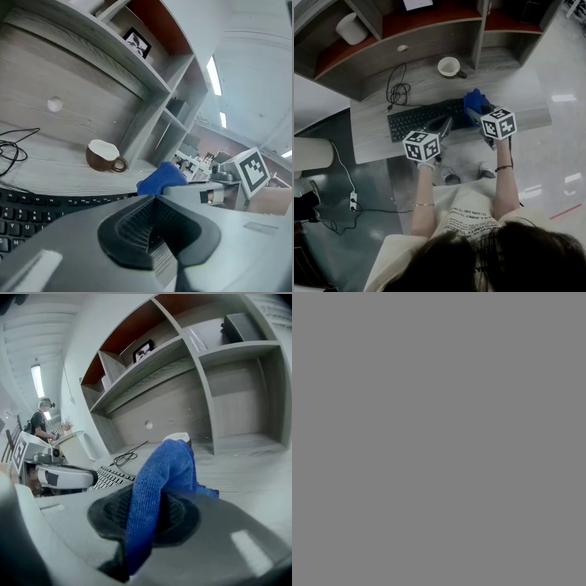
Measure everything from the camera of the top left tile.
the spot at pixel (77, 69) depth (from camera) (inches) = 10
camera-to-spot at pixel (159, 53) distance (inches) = 14
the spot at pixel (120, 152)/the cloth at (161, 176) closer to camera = cloth at (161, 176)
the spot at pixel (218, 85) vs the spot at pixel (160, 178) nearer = spot at pixel (160, 178)
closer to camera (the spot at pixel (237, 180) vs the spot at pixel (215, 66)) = spot at pixel (237, 180)
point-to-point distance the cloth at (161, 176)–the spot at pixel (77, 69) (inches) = 16
